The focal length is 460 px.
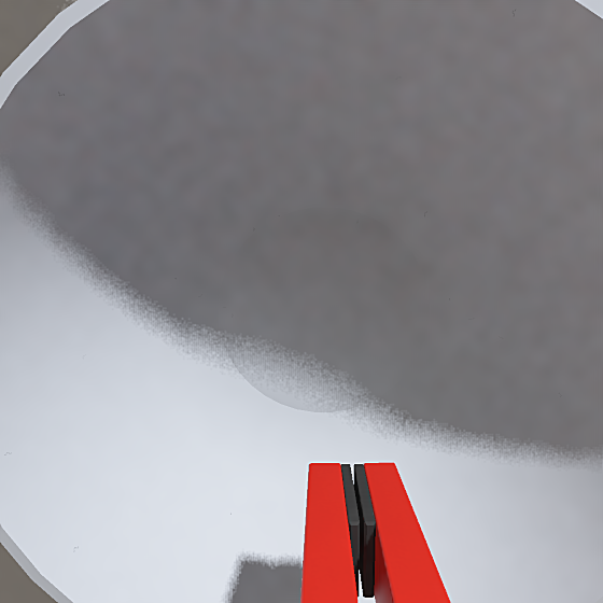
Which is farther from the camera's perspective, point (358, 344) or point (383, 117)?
point (358, 344)

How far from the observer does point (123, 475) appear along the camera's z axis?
0.142 metres

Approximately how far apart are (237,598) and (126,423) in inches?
2.45

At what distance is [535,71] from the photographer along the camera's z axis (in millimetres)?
105

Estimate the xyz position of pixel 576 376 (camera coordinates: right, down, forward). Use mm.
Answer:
(80, 22, 136)

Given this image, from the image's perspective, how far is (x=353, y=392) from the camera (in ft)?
0.552

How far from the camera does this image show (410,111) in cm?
12.9

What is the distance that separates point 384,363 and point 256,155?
0.272 ft

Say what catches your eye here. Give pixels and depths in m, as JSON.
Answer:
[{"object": "bowl", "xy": [302, 291], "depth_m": 0.160}]

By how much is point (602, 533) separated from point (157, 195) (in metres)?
0.153

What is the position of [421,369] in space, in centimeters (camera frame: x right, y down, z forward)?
(4.3, 2.4, 16.5)

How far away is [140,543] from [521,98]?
0.159m

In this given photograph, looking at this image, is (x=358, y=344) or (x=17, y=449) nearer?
(x=17, y=449)

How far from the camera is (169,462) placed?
15.3 centimetres

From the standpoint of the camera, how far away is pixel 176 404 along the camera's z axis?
0.159 m

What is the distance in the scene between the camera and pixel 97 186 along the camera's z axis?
12.4 cm

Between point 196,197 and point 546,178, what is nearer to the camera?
point 546,178

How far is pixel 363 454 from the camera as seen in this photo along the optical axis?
16.7 centimetres
